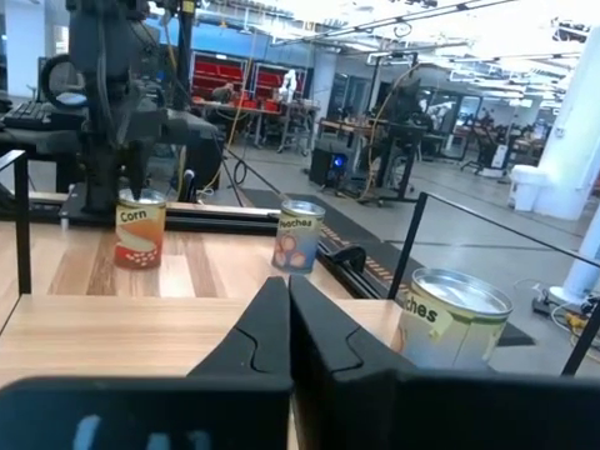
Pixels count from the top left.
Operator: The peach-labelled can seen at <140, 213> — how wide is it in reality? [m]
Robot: 0.066
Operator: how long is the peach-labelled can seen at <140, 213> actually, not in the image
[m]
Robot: 0.108
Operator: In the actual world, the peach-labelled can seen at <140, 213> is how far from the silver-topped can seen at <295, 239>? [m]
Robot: 0.239
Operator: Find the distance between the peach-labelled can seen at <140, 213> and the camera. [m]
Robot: 0.552
